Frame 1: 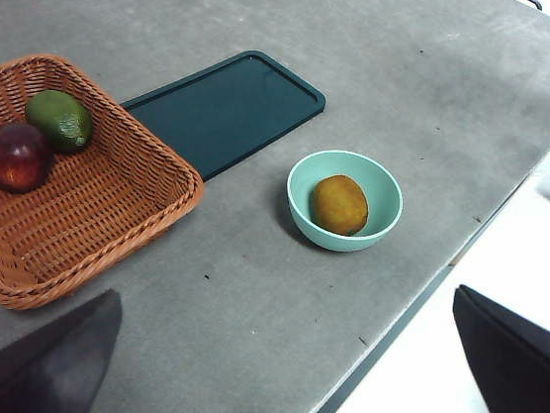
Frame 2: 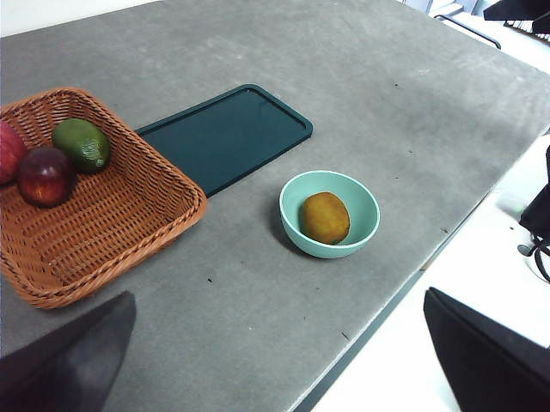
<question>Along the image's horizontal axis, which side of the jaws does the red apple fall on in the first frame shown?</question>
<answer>left</answer>
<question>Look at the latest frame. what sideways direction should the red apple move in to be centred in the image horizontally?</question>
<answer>right</answer>
